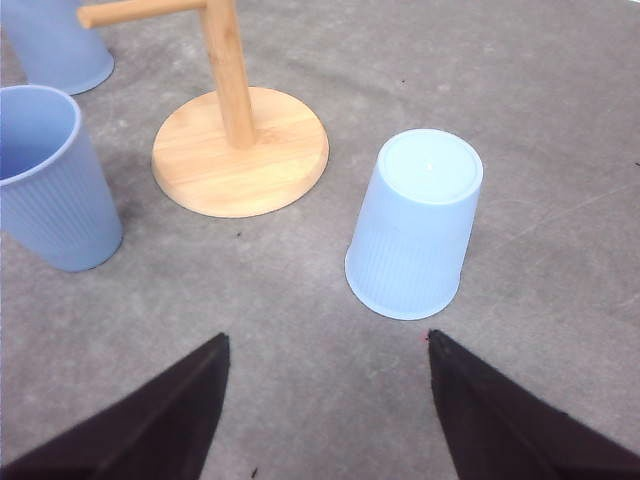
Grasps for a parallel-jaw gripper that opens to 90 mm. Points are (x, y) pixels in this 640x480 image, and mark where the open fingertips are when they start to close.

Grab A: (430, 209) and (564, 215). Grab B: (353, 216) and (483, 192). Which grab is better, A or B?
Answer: B

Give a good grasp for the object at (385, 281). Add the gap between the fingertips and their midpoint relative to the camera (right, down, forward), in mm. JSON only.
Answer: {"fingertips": [[350, 195], [489, 230]], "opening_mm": 83, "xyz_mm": [52, -15, 266]}

